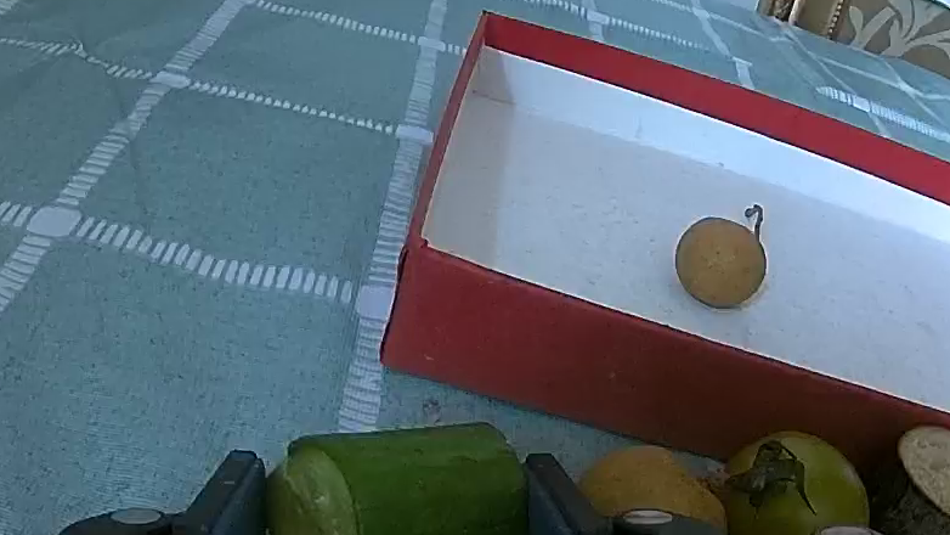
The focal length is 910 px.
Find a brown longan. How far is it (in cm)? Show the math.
Pixel: (719, 262)
Opposite edges: (717, 217), (725, 309)
Size in the image = √((725 − 717)² + (309 − 217)²) = 92 px
True size ≈ 2.7 cm
Distance from the camera = focal length × true size ÷ size in the image = 910 × 2.7 ÷ 92 = 26.7 cm
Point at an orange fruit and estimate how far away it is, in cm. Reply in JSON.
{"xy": [650, 479], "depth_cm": 16.5}
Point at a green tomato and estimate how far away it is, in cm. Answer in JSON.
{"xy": [791, 490], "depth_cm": 16.3}
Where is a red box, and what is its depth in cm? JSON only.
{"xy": [643, 388], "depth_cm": 19.8}
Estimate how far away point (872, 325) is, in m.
0.278
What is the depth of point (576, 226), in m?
0.288
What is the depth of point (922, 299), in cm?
30.3
